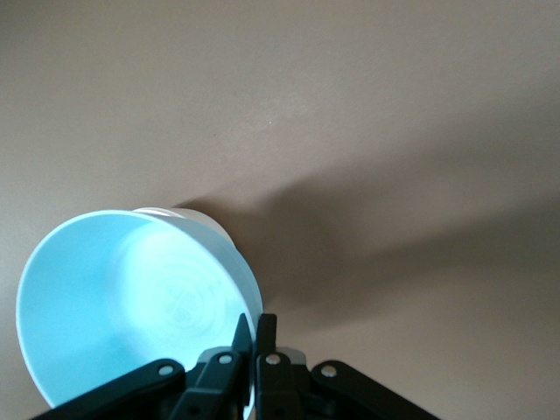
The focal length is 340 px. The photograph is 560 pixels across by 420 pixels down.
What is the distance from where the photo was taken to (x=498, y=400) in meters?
0.250

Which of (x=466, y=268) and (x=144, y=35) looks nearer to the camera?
(x=466, y=268)

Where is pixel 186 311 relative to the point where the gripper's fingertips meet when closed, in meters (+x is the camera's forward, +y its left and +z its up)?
(0.032, 0.044, 0.002)

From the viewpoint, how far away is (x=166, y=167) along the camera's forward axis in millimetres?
293

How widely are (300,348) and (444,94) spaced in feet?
0.743

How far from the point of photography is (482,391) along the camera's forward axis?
25.2cm

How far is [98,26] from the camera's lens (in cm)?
28.3

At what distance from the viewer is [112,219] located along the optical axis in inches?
6.47

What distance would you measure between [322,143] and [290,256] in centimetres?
9.4

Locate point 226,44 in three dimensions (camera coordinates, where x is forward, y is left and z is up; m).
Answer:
(0.255, 0.042, 0.127)

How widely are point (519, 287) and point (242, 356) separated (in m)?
0.206

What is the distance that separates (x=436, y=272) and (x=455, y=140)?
0.308ft

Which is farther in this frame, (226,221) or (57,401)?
(226,221)

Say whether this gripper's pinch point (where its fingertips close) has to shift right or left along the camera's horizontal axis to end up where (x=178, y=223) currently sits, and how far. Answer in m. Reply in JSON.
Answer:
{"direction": "left", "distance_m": 0.035}

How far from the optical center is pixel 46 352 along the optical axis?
163mm

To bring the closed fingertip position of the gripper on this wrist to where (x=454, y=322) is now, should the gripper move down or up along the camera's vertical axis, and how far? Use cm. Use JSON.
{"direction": "down", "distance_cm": 2.2}

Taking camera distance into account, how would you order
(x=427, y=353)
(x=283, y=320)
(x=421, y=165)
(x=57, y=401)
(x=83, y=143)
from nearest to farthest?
(x=57, y=401) < (x=421, y=165) < (x=427, y=353) < (x=283, y=320) < (x=83, y=143)

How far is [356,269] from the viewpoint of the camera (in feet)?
0.859

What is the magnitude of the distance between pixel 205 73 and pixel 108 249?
0.156 meters

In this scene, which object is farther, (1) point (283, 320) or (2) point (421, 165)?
(1) point (283, 320)

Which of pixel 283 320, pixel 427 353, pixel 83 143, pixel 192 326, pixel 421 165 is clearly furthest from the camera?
pixel 83 143

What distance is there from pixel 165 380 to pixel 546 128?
0.811 feet

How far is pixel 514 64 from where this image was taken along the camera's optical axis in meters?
0.205

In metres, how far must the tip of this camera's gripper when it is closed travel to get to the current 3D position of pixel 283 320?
0.132

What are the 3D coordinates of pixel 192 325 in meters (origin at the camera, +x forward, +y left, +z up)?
(0.196, 0.052, -0.066)

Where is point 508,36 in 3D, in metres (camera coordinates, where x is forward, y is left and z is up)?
(0.203, -0.137, 0.106)

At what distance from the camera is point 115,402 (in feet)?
0.313
